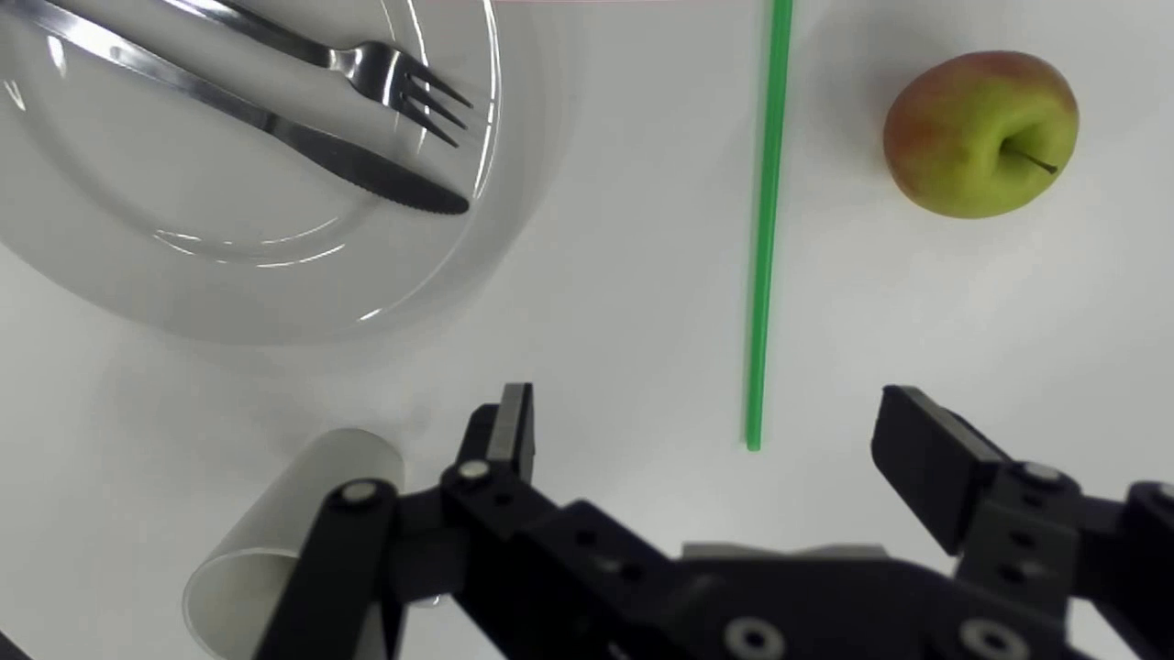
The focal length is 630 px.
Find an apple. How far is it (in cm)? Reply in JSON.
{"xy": [981, 137], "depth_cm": 23.9}
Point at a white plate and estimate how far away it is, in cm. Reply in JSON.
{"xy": [230, 315], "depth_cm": 31.2}
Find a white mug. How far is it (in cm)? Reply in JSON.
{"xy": [293, 507], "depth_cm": 29.4}
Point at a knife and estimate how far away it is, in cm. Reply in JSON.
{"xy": [367, 170], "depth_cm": 27.8}
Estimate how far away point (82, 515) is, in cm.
39.4
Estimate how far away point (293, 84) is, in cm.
27.4
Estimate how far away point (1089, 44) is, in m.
0.284
